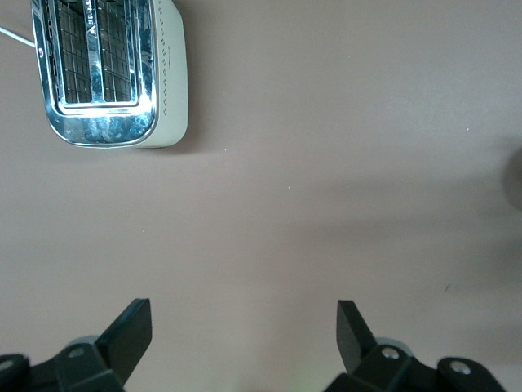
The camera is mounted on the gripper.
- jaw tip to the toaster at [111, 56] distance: 0.42 m
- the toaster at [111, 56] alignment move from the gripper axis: left: 0.20 m; up: 0.23 m
